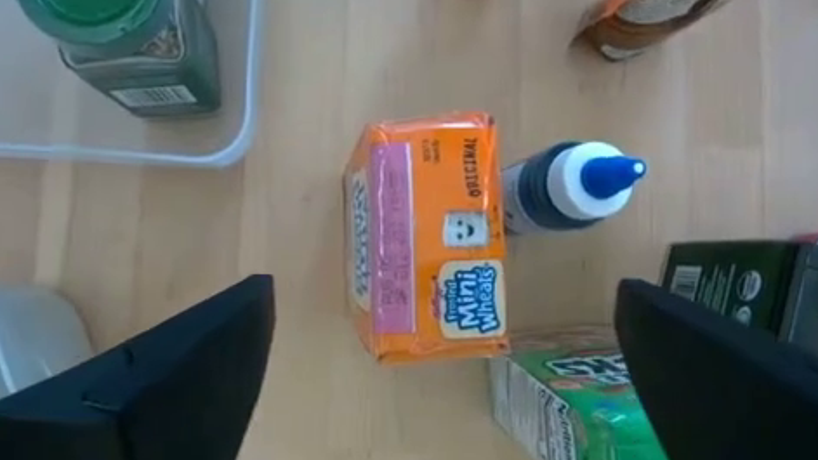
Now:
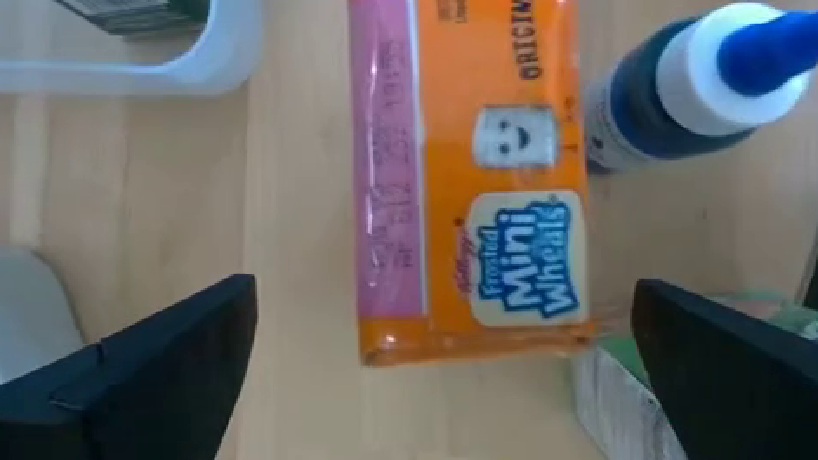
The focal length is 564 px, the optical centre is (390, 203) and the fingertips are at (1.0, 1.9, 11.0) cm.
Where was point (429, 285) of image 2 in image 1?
[416, 314]
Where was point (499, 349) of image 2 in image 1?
[454, 352]
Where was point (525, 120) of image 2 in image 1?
[471, 220]
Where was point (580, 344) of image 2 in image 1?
[501, 348]
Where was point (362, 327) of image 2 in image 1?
[376, 338]
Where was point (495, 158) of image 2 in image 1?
[454, 241]
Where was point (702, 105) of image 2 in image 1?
[573, 202]
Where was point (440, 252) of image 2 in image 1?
[423, 295]
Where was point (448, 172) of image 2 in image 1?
[428, 249]
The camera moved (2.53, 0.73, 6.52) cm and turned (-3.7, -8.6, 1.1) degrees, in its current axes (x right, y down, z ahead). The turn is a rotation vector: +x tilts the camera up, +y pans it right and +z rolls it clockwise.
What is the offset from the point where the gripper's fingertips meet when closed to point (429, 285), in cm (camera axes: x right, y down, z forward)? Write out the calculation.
In image 1: (416, 314)
Lens distortion: small
Without the rotation = (416, 314) rotated by (3.7, 8.6, -1.1) degrees = (503, 277)
Disparity in x = 503 - 429 = 74 px
Pixels from centre = 503 - 390 = 113 px
Depth = (focal length * move right - pixels from centre * move ahead) / disparity = (564 * 2.53 - 113 * 6.52) / 74 = (1426.92 - 736.76) / 74 = 690.16 / 74 = 9.3 cm
Right of the camera = (x - centre x) * depth / focal length = (429 - 390) * 9.3 / 564 = 0.6 cm
Down from the camera = (y - centre y) * depth / focal length = (285 - 203) * 9.3 / 564 = 1.4 cm
From the fingertips = (right, down, depth) - fingertips = (0.6, 1.4, 9.3) - (1.0, 1.9, 11.0) = (-0.4, -0.5, -1.7) cm
Would closing now pinch that exact spot? maybe
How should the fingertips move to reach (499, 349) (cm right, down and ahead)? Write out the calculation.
In image 1: (454, 352)
Lens distortion: small
Without the rotation = (454, 352) rotated by (3.7, 8.6, -1.1) degrees = (543, 315)
Disparity in x = 543 - 499 = 44 px
Pixels from centre = 543 - 390 = 153 px
Depth = (focal length * move right - pixels from centre * move ahead) / disparity = (564 * 2.53 - 153 * 6.52) / 44 = (1426.92 - 997.56) / 44 = 429.36 / 44 = 9.8 cm
Right of the camera = (x - centre x) * depth / focal length = (499 - 390) * 9.8 / 564 = 1.9 cm
Down from the camera = (y - centre y) * depth / focal length = (349 - 203) * 9.8 / 564 = 2.5 cm
From the fingertips = (right, down, depth) - fingertips = (1.9, 2.5, 9.8) - (1.0, 1.9, 11.0) = (0.9, 0.6, -1.2) cm
Would closing now pinch that exact spot? yes
